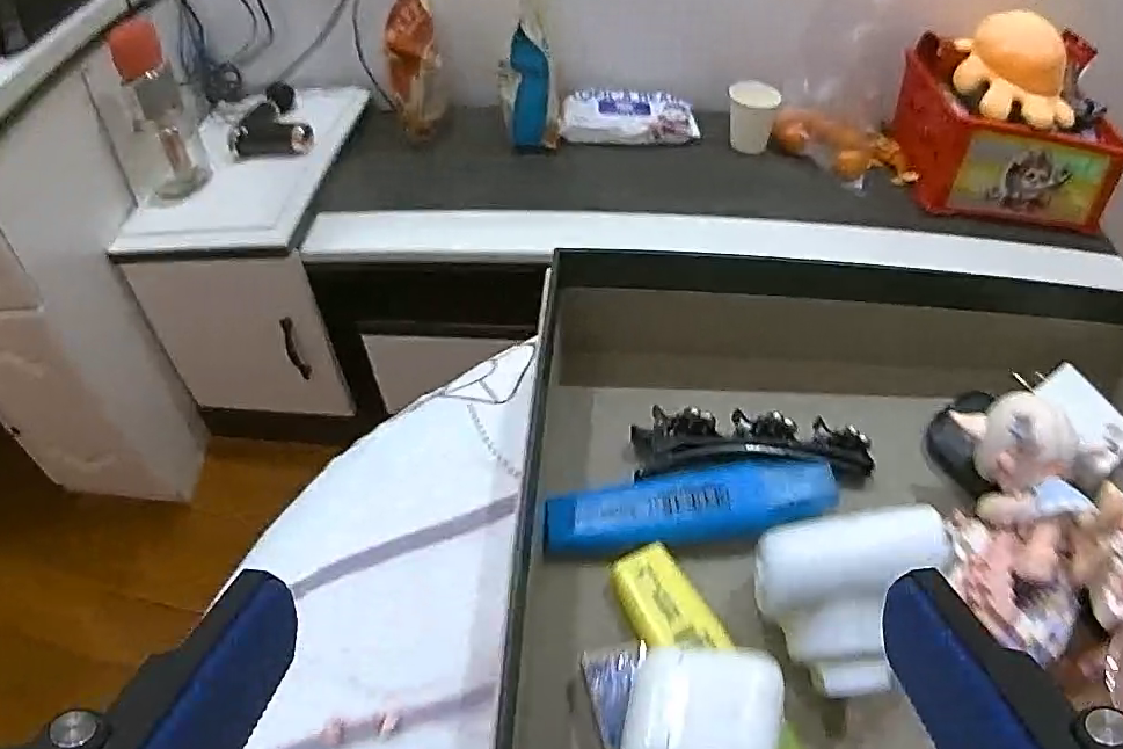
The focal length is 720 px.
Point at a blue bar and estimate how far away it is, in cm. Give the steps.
Pixel: (688, 509)
Edge pixels: (686, 471), (694, 545)
Span in pixels = √((694 − 686)² + (545 − 471)²) = 74 px
True span ≈ 2.6 cm
Distance = focal length × true span / span in pixels = 720 × 2.6 / 74 = 25.3 cm
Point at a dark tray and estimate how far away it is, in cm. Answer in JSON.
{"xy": [532, 489], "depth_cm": 21.5}
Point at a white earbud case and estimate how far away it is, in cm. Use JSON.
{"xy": [702, 724], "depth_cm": 17.1}
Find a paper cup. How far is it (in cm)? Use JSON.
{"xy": [752, 115], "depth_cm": 93.8}
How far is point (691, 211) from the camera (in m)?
0.89
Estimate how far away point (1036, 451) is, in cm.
21.2
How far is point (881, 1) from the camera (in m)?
0.77
